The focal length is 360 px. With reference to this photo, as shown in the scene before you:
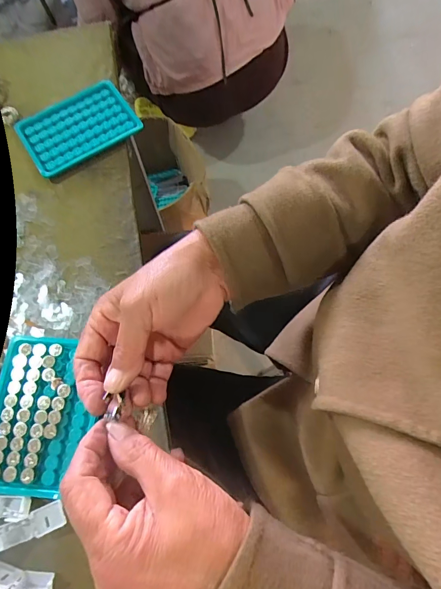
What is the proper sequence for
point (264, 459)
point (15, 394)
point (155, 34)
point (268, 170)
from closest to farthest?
point (15, 394) → point (264, 459) → point (155, 34) → point (268, 170)

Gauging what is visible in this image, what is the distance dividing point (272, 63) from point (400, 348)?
3.477ft

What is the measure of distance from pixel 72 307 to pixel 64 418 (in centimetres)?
10.5

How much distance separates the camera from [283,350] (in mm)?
380

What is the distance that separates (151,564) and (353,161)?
0.294 m

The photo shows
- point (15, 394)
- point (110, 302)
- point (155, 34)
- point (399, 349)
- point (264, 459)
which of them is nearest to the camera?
point (399, 349)

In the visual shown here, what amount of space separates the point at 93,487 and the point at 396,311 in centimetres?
20.8

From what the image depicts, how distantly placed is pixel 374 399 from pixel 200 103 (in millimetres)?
1051

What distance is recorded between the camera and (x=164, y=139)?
1.004 m

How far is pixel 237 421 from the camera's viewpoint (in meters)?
0.424

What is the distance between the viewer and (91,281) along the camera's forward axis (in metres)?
0.369

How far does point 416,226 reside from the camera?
19.5 cm

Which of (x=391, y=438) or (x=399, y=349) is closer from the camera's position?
(x=391, y=438)

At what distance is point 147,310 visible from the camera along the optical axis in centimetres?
23.4

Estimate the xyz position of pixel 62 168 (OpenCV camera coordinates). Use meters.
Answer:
(-0.181, -0.144, 0.414)

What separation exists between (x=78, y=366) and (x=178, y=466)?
0.096 meters

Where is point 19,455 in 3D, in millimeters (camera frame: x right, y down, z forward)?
(-167, 133, 301)

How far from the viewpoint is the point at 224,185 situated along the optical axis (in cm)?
122.0

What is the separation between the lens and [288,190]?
10.80 inches

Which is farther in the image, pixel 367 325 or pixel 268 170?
pixel 268 170

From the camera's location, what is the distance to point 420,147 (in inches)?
9.83

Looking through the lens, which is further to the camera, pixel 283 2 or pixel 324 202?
pixel 283 2

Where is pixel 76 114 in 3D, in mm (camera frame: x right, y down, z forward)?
(-172, -214, 432)
